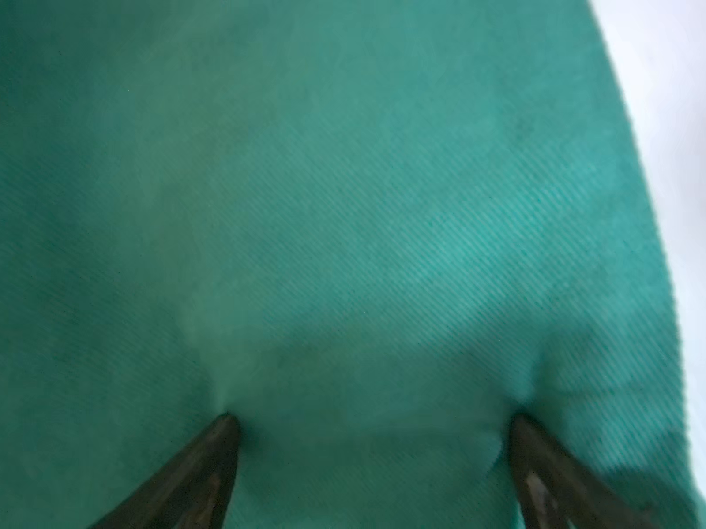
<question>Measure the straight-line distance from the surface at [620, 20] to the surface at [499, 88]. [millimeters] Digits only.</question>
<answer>64</answer>
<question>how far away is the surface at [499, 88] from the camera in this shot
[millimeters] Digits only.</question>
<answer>75</answer>
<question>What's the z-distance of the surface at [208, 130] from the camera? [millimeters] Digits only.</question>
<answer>91</answer>
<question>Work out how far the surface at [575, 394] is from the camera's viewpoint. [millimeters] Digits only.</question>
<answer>79</answer>
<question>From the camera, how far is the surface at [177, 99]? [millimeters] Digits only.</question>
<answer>92</answer>
